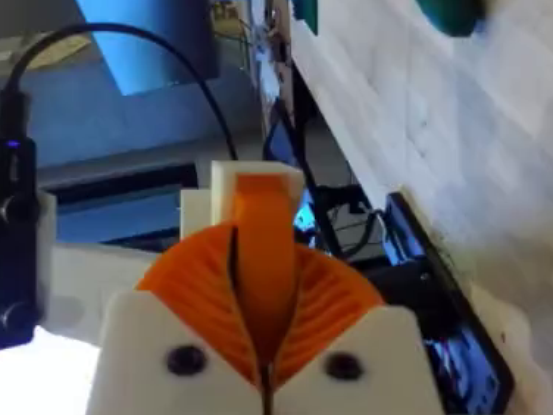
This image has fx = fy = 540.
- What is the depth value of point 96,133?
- 308.7 centimetres
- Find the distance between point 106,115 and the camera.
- 305.0 centimetres
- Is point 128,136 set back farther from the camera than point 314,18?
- Yes
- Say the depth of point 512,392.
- 35.6 centimetres
